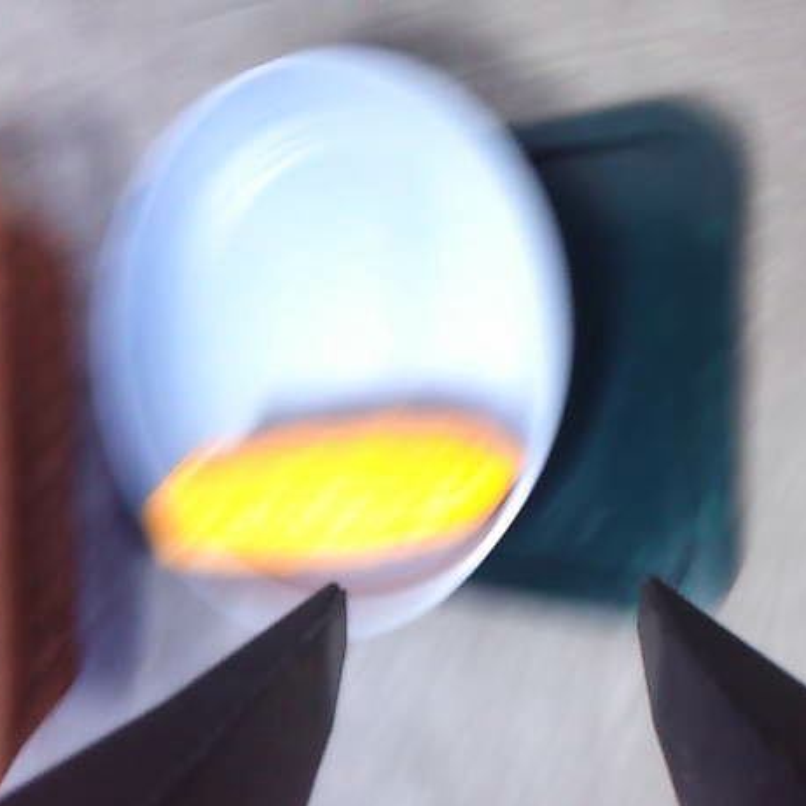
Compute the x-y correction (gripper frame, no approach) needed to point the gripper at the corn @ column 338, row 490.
4.9 centimetres left / 3.9 centimetres down

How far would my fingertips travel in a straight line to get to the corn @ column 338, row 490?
13.5 centimetres

